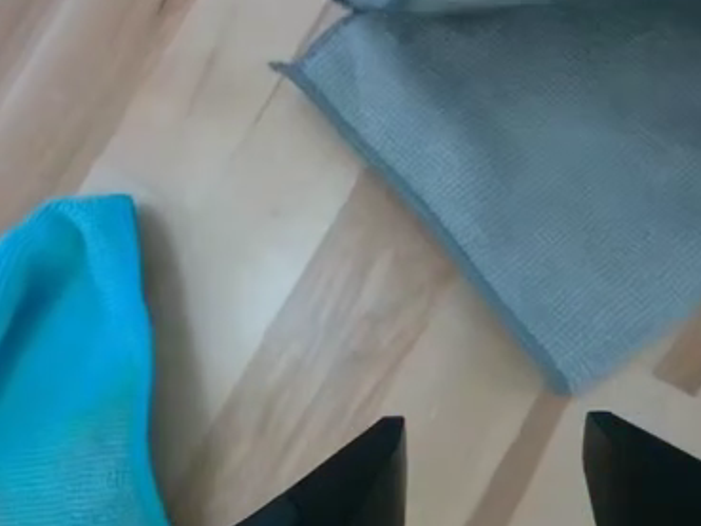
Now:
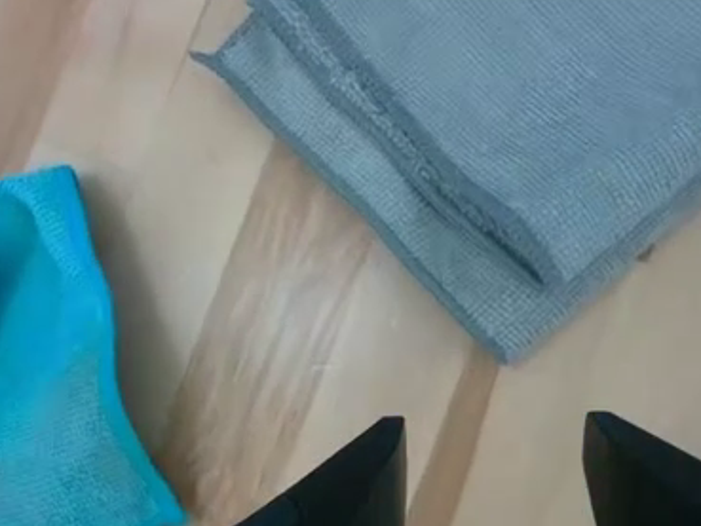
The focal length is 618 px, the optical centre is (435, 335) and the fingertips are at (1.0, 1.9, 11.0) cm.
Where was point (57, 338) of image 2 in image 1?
[88, 371]
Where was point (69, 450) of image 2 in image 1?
[85, 498]
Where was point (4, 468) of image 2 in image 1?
[15, 499]
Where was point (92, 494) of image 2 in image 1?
out of view
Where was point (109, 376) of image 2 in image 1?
[139, 417]
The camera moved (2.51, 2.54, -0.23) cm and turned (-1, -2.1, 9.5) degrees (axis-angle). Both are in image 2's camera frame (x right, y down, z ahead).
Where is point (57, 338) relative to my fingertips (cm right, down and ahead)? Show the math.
Match in image 1: (88, 371)
Lens distortion: small
Corrected for the turn = (88, 371) rotated by (1, 2.1, -9.5) degrees = (127, 413)
Disparity in y = 413 − 338 = 75 px
Pixels from centre = 413 − 335 = 78 px
Depth = (focal length × move down − pixels from centre × move ahead) ÷ disparity = (618 × 2.54 − 78 × (-0.23)) ÷ 75 = (1569.72 − (-17.94)) ÷ 75 = 1587.66 ÷ 75 = 21.2 cm
Right of the camera = (x − centre x) × depth ÷ focal length = (57 − 435) × 21.2 ÷ 618 = -13.0 cm
Down from the camera = (y − centre y) × depth ÷ focal length = (338 − 335) × 21.2 ÷ 618 = 0.1 cm
From the fingertips = (right, down, depth) − fingertips = (-13.0, 0.1, 21.2) − (1.0, 1.9, 11.0) = (-14.0, -1.8, 10.2) cm
Between the fingers? no
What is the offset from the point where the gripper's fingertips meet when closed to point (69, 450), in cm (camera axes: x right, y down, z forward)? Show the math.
Match in image 1: (85, 498)
Lens distortion: small
Corrected for the turn = (85, 498) rotated by (1, 2.1, -9.5) degrees = (146, 536)
Disparity in y = 536 − 450 = 86 px
Pixels from centre = 536 − 335 = 201 px
Depth = (focal length × move down − pixels from centre × move ahead) ÷ disparity = (618 × 2.54 − 201 × (-0.23)) ÷ 86 = (1569.72 − (-46.23)) ÷ 86 = 1615.95 ÷ 86 = 18.8 cm
Right of the camera ≈ -11.3 cm
Down from the camera ≈ 3.6 cm
From the fingertips = (right, down, depth) − fingertips = (-11.3, 3.6, 18.8) − (1.0, 1.9, 11.0) = (-12.3, 1.7, 7.8) cm
Between the fingers? no
